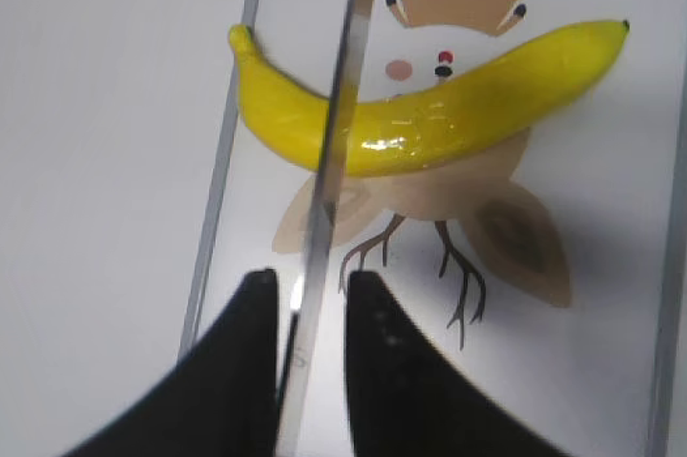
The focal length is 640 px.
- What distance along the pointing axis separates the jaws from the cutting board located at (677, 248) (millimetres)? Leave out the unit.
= 151
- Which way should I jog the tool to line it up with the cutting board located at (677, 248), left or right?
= right
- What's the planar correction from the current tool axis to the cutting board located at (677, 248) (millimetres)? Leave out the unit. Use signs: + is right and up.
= 162, -68
